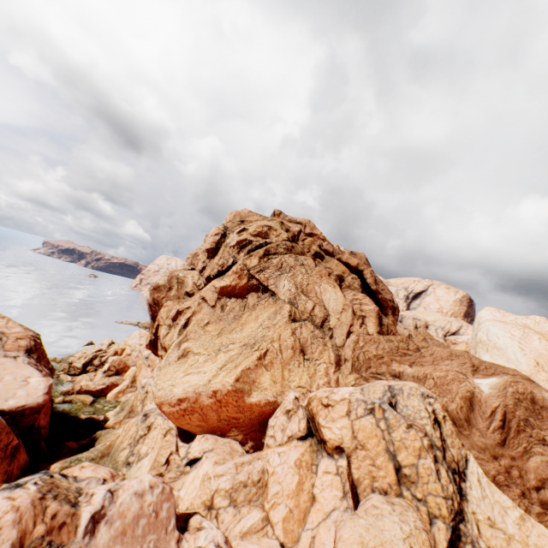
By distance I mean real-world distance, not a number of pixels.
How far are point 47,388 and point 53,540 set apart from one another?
21127mm

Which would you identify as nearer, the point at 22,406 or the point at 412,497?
the point at 412,497

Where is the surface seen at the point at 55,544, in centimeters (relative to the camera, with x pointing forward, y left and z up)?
(1051, 839, -1036)

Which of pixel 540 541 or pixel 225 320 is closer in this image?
pixel 540 541

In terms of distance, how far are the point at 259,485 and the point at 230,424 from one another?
7.15 meters

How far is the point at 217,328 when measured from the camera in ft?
94.1

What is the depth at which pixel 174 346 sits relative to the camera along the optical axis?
27.1 m

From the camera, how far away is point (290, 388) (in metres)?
24.7

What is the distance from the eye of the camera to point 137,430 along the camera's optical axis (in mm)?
25750

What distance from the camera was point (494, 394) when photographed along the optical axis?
1962 cm

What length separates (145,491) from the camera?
45.6 ft

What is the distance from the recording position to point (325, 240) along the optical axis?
39469mm

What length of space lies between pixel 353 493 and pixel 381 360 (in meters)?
12.6

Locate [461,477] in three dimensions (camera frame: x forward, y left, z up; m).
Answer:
(18.20, -12.49, -13.51)

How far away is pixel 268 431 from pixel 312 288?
1533cm

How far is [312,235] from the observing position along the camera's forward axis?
38906 millimetres

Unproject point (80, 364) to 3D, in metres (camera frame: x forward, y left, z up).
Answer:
(53.75, 38.04, -17.72)

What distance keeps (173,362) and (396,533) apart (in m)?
20.7

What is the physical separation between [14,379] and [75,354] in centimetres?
4135

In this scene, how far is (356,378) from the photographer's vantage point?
25.1 metres

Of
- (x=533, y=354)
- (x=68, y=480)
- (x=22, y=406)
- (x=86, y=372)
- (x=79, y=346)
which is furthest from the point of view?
(x=79, y=346)

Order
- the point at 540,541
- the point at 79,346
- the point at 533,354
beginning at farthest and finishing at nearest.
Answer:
the point at 79,346 > the point at 533,354 > the point at 540,541

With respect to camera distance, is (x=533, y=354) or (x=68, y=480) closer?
(x=68, y=480)
